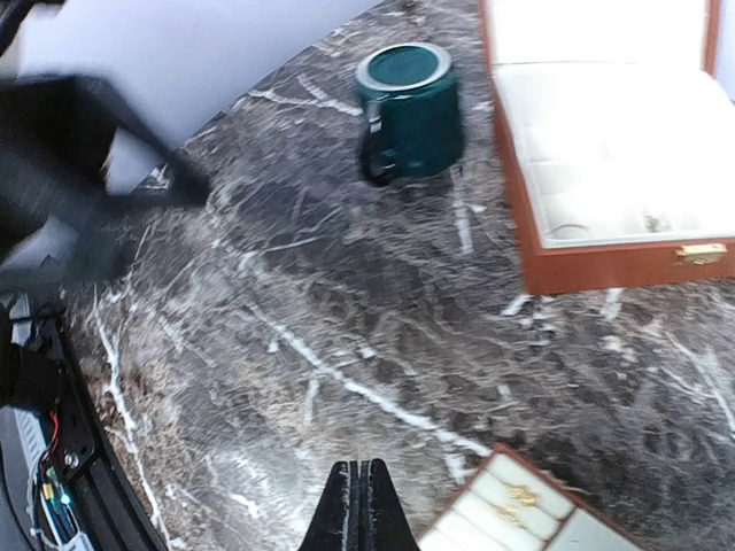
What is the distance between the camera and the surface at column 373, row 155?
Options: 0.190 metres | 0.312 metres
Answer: 0.312 metres
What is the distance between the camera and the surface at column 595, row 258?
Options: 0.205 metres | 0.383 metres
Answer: 0.205 metres
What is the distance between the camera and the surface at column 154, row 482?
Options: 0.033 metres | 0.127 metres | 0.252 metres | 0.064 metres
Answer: 0.252 metres
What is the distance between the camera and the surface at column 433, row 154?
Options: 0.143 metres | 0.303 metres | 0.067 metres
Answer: 0.303 metres
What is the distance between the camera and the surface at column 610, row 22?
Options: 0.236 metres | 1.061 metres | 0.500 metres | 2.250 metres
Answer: 0.236 metres
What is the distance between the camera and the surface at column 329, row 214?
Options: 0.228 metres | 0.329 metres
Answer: 0.329 metres
